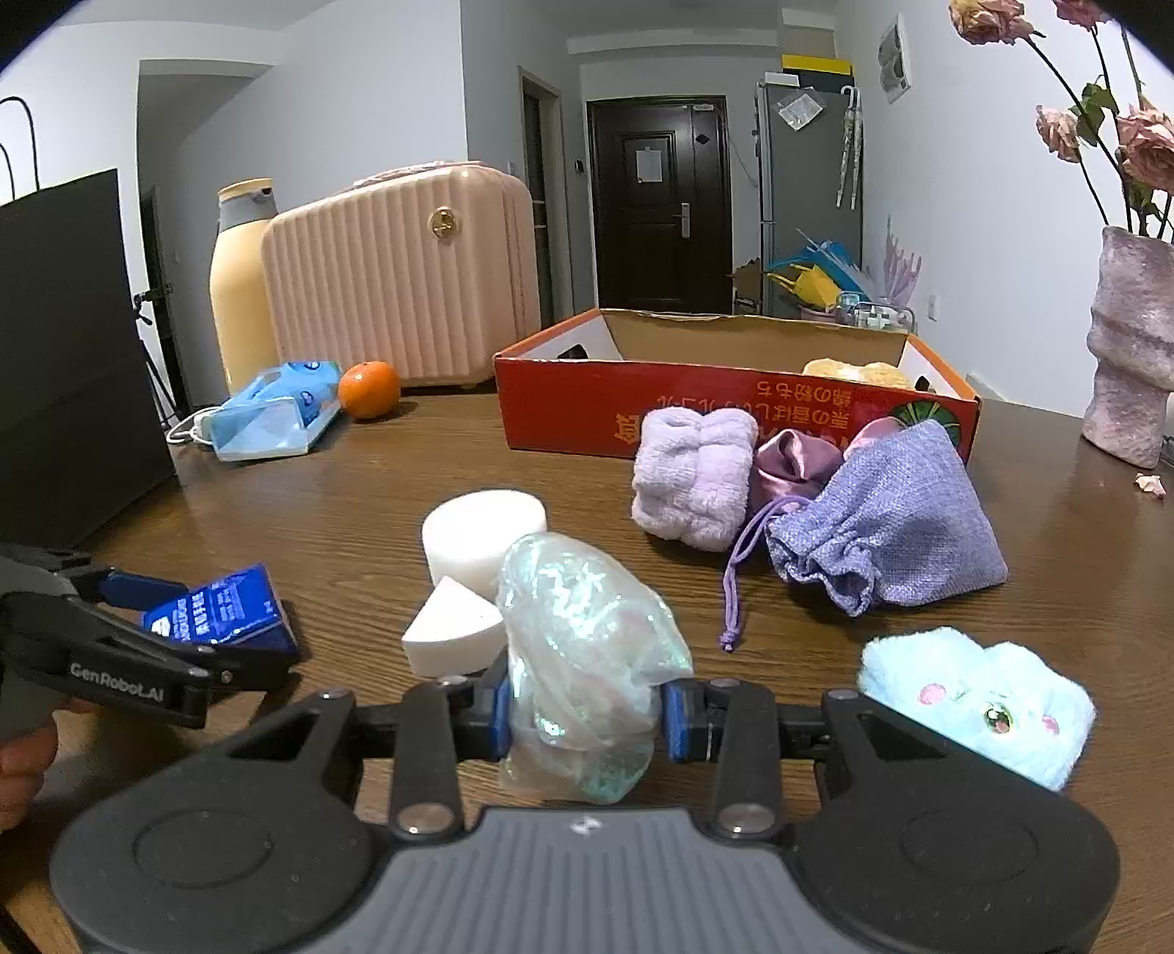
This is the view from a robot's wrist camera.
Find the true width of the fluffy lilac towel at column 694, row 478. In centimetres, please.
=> 5.1
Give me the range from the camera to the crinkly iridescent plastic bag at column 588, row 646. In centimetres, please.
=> 10.8
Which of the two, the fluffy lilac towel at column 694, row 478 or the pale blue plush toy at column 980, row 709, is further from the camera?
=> fluffy lilac towel
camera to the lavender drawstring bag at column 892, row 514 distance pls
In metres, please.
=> 0.204
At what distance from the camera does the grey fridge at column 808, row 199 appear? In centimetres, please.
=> 231.4
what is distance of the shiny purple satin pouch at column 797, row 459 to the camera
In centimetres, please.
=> 23.9
